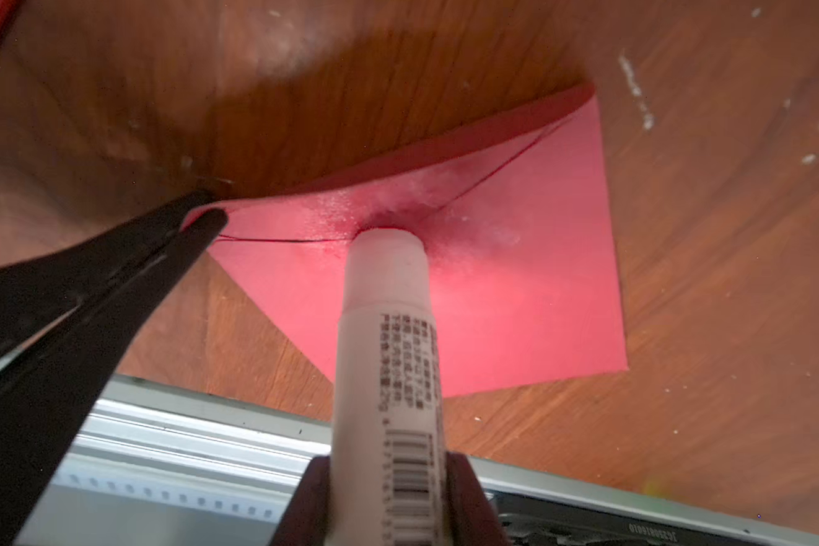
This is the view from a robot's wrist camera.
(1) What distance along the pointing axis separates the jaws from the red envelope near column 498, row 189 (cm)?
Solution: About 3.7 centimeters.
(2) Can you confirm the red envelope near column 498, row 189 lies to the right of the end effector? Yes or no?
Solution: Yes.
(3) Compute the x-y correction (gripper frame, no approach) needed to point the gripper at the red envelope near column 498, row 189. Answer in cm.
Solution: Right 2.5 centimeters, up 5.2 centimeters.
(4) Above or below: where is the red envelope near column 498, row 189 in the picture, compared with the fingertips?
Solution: Above.
